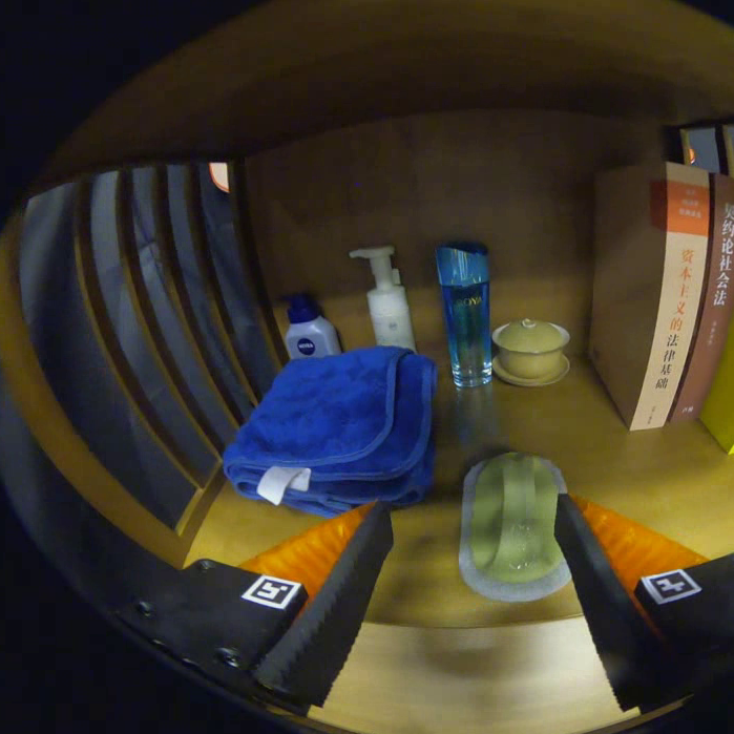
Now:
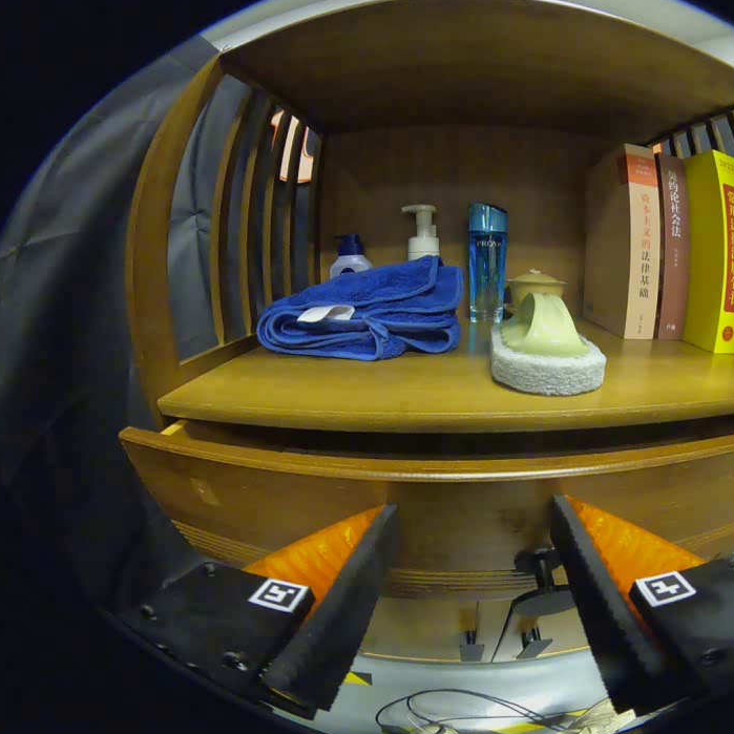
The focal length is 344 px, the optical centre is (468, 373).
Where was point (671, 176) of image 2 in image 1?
[728, 213]
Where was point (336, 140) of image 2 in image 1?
[254, 162]
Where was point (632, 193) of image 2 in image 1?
[670, 248]
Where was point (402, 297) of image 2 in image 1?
[357, 458]
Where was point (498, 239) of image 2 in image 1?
[478, 293]
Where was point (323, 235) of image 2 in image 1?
[270, 290]
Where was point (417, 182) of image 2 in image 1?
[366, 209]
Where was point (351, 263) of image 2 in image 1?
[307, 332]
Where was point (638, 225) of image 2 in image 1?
[671, 298]
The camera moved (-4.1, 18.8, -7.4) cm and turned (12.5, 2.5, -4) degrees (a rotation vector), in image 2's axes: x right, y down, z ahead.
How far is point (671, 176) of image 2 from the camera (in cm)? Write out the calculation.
Match in image 1: (728, 213)
Lens distortion: too large to triangulate
Depth ≈ 29.5 cm
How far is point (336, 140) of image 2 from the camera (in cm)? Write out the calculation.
Match in image 1: (254, 162)
Lens distortion: too large to triangulate
Depth ≈ 40.0 cm
